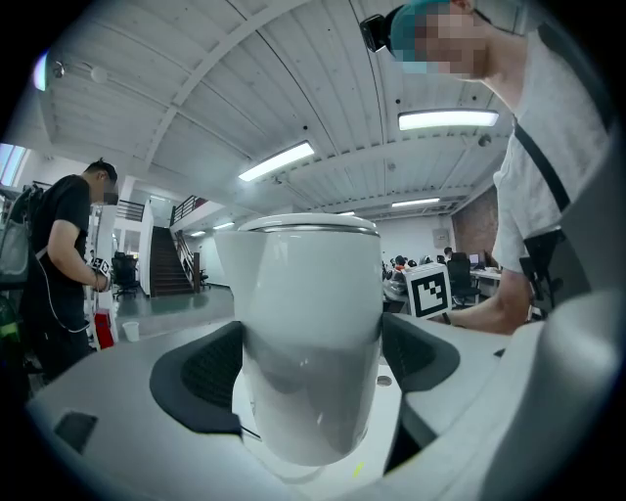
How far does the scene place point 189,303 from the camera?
2.689 metres

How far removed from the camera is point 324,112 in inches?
49.30

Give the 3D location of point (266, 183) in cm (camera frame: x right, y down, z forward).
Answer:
(-88.8, -122.7, 256.1)

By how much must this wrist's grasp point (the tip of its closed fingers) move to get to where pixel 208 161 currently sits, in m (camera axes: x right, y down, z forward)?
(-1.667, -1.428, 1.727)

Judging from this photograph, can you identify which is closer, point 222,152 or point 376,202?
point 222,152

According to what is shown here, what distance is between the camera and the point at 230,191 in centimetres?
282.8

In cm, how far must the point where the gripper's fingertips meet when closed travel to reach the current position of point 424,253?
540.0

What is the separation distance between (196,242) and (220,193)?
3.561m

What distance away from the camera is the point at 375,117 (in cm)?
128.6

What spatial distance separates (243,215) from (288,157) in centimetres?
328.7

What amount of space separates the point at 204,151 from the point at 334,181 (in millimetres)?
2278

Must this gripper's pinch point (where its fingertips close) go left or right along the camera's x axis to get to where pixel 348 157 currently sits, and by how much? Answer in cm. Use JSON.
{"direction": "right", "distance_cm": 50.4}

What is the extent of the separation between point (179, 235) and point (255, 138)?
4717 millimetres

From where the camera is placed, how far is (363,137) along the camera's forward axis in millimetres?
1612

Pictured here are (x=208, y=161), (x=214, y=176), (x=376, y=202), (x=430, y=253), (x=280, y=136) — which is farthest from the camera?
(x=430, y=253)

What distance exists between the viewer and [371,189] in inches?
120.21

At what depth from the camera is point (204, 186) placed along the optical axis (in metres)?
2.384

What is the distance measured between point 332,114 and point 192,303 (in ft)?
14.241

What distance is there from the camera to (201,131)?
1.259m

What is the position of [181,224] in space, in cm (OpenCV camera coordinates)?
(-458.3, -83.8, 405.5)

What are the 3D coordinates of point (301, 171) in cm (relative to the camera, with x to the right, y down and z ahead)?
(-20.0, -127.1, 226.0)

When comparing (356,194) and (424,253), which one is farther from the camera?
(424,253)

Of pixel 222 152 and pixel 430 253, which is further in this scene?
pixel 430 253

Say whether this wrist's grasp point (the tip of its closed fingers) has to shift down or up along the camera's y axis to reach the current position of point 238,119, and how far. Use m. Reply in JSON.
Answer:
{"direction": "up", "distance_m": 1.514}

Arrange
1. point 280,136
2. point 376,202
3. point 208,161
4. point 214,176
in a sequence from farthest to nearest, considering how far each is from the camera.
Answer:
1. point 376,202
2. point 214,176
3. point 208,161
4. point 280,136

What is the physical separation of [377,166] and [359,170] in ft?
1.027

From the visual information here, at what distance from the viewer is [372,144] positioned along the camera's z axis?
5.661ft
